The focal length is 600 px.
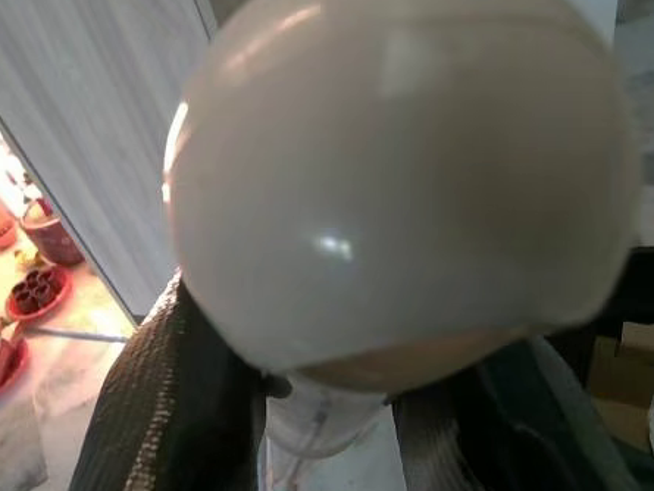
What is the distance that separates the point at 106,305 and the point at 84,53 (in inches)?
26.31

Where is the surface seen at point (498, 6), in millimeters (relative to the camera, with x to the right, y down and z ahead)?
(18, -25, 62)

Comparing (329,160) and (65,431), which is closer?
(329,160)

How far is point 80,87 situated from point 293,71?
2.508ft

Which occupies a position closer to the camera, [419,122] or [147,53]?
[419,122]

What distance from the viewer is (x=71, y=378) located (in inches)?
44.32

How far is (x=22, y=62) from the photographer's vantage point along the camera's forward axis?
0.722 meters

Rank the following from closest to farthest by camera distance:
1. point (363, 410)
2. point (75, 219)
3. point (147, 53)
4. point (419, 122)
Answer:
point (419, 122)
point (363, 410)
point (147, 53)
point (75, 219)

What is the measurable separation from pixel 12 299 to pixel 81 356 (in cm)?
24.1

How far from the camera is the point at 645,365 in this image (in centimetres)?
79.6

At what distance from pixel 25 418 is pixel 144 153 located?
62.1cm

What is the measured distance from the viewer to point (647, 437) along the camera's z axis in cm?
80.7

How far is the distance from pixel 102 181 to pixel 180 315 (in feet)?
2.794

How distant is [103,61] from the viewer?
690 mm

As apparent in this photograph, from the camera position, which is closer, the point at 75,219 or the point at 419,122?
the point at 419,122

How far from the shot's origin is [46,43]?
690 millimetres

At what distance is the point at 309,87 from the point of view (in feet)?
0.197

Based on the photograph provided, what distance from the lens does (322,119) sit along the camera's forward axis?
0.060 metres

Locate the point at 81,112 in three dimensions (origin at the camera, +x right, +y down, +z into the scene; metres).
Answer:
(-0.331, -0.179, 0.762)

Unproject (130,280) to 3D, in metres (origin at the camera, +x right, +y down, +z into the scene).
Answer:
(-0.343, 0.061, 1.009)

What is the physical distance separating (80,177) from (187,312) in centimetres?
87.1

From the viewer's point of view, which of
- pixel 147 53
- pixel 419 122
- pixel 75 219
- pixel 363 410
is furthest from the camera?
pixel 75 219

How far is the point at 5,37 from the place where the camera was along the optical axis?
698mm
